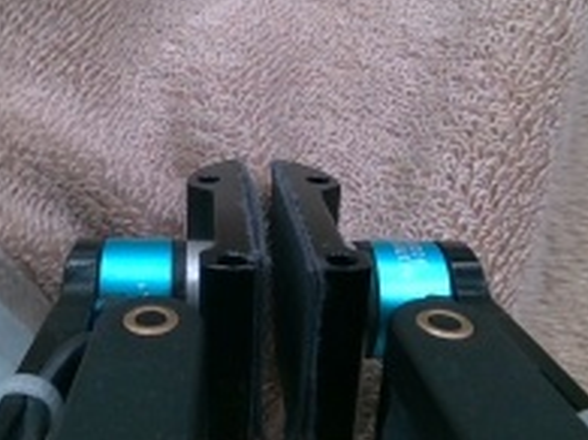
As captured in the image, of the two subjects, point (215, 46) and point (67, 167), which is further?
point (215, 46)

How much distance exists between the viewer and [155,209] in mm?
113

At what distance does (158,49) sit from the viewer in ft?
0.451

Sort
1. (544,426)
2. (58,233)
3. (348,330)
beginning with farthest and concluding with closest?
(58,233), (348,330), (544,426)

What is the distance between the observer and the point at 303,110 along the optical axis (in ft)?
0.442

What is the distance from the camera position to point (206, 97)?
130 mm

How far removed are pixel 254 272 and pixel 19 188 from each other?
48 millimetres

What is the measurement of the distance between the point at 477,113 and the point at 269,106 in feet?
0.128

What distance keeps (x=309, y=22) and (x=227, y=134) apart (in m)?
0.045

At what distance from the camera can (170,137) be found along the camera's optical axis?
0.124m

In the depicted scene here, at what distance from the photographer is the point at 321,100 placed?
0.450 ft

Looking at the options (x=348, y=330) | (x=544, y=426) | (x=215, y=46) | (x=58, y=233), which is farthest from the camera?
(x=215, y=46)

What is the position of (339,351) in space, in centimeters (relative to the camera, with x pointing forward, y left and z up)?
(8.2, -0.5, -1.6)

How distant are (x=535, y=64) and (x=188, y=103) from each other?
2.63 inches

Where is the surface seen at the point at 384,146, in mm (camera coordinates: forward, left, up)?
(129, -17, 14)

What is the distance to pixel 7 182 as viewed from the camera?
102 millimetres

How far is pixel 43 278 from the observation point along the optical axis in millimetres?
100

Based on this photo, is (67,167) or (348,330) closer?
(348,330)

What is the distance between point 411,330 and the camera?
74 mm

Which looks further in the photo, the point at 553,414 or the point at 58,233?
the point at 58,233

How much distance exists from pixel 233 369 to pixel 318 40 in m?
0.091

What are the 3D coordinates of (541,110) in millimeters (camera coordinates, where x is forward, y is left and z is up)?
(125, -44, 20)

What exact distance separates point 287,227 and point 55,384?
39mm
